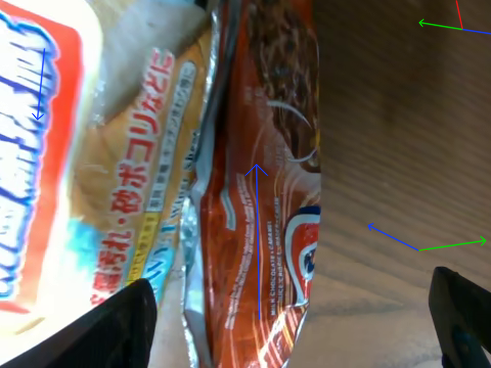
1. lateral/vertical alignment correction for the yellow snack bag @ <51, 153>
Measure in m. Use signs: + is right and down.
-0.061, -0.042
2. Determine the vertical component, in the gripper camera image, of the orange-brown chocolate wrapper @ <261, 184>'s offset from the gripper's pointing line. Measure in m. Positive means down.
-0.027
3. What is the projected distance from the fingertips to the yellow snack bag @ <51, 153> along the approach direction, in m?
0.010
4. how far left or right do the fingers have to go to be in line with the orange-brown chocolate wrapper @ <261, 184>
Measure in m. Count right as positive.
-0.007
